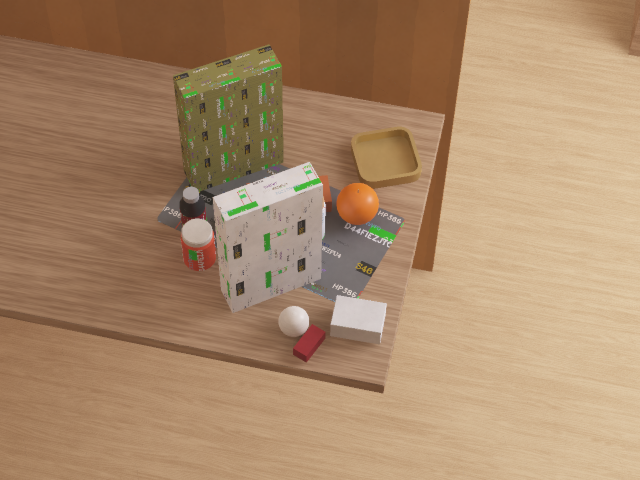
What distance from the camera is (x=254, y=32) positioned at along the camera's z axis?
3.084 metres

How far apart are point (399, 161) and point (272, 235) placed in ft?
1.485

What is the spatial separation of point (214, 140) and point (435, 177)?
81.8 centimetres

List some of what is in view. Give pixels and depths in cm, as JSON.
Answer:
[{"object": "bottle", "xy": [192, 205], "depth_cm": 267.5}]

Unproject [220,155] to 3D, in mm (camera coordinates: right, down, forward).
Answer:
(-192, -163, 2746)

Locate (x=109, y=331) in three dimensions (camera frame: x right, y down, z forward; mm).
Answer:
(-391, 170, 2634)

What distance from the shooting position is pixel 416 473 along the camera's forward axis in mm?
3382

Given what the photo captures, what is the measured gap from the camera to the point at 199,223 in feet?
8.705

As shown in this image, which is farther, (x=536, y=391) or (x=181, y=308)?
(x=536, y=391)

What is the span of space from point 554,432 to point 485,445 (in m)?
0.174

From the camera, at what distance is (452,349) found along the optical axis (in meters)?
3.572

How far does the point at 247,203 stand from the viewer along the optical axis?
7.954 ft

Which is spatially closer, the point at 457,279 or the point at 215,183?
the point at 215,183

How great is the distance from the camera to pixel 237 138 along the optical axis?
2.726m

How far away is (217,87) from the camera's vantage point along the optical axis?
258.0 cm

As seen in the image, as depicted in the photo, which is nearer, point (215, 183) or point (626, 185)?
point (215, 183)

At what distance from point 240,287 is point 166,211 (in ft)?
0.930

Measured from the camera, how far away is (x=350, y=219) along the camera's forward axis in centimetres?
272.9
